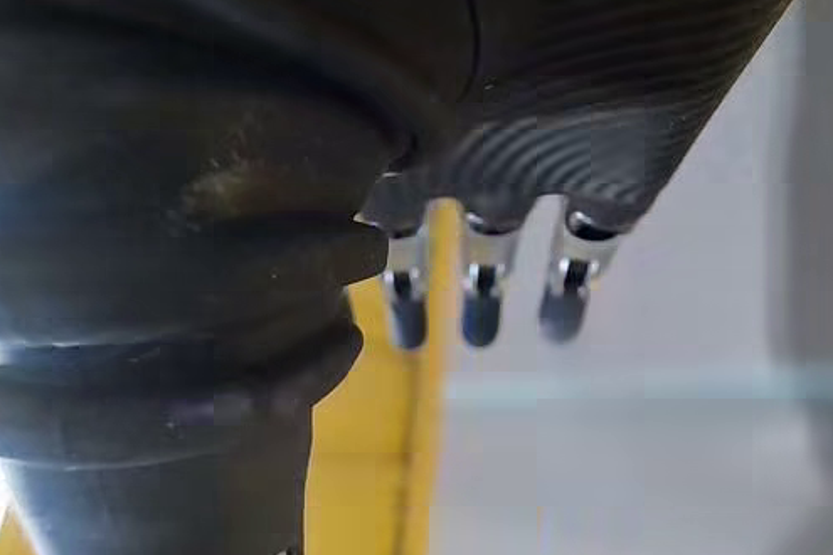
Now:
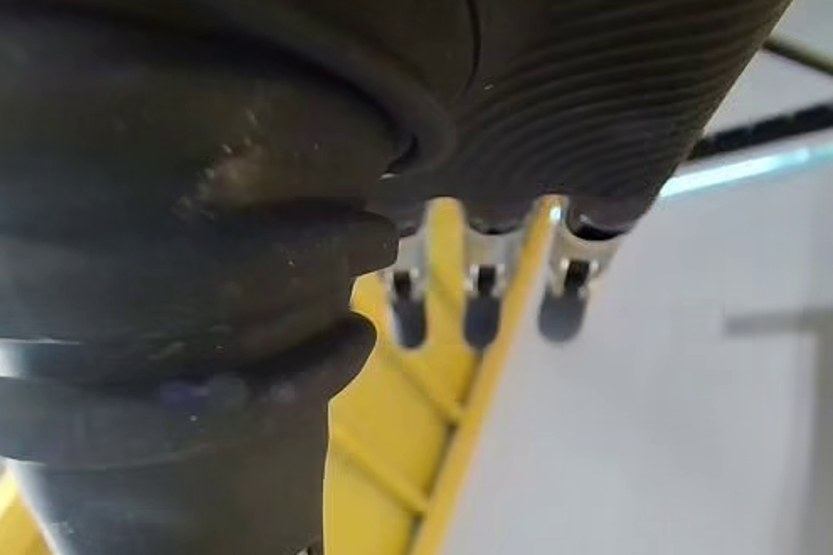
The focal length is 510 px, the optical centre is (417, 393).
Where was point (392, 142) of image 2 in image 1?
on the gripper
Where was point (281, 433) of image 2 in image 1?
on the gripper
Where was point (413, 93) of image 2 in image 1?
on the gripper
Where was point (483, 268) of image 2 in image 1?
on the gripper
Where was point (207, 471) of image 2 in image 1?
on the gripper
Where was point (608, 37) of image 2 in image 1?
on the gripper
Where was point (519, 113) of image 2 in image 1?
on the gripper
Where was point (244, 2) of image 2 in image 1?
on the gripper
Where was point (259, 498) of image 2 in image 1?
on the gripper
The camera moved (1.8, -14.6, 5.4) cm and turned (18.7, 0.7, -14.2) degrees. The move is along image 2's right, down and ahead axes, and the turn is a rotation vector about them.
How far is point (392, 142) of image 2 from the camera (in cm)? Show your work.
Match in image 1: it moves with the camera, so can't triangulate
Estimated depth ≈ 6.8 cm
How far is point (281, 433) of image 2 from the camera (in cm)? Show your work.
Match in image 1: it moves with the camera, so can't triangulate
Estimated depth ≈ 6.8 cm
